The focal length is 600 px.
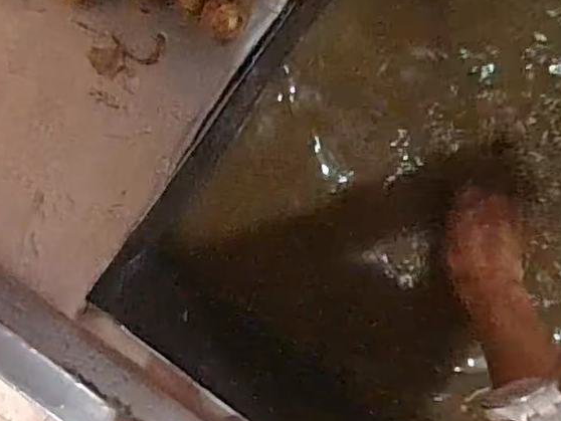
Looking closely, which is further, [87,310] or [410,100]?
[410,100]

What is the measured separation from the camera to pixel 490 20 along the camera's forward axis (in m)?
0.477

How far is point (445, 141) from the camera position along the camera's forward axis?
49.2 centimetres

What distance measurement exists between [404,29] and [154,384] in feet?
1.104

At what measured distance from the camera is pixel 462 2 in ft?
1.547

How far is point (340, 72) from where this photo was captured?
0.485m

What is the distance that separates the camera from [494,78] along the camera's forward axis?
0.485 meters

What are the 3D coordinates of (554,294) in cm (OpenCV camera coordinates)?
(21.3, 6.5, 49.1)

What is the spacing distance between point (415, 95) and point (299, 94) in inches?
3.72

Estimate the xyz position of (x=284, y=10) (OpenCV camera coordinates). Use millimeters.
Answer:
(2, -100, 292)

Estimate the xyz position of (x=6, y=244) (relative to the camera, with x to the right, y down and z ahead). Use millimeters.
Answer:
(-137, 17, 289)

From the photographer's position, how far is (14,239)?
0.289 m

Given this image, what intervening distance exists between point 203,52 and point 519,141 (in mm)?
305

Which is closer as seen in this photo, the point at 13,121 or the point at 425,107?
the point at 13,121

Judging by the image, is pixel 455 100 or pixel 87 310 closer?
pixel 87 310

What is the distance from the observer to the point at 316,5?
47.1cm

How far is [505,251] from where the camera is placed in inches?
18.92

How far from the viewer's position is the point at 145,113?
29.0 centimetres

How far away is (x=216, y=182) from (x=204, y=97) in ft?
0.580

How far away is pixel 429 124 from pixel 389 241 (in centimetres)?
10.1

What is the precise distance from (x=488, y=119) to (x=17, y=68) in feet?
1.176
